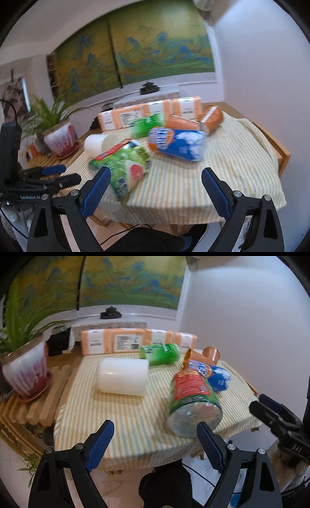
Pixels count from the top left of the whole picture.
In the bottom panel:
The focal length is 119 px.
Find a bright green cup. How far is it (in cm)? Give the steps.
Position in the image: (160, 354)
Edge pixels: (158, 344), (160, 365)
Span in the image = √((160 - 158)² + (365 - 344)²) = 21 px
Real span ≈ 6.4 cm
Distance = focal length × real span / span in the image = 119 × 6.4 / 21 = 36.3 cm
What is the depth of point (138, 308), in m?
1.409
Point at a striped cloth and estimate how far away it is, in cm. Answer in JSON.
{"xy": [124, 422], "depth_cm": 19.4}
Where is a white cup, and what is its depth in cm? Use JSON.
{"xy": [122, 376], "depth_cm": 20.1}
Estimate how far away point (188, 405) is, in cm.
14.5
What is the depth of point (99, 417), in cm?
19.1
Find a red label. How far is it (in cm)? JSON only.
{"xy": [191, 386], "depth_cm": 16.8}
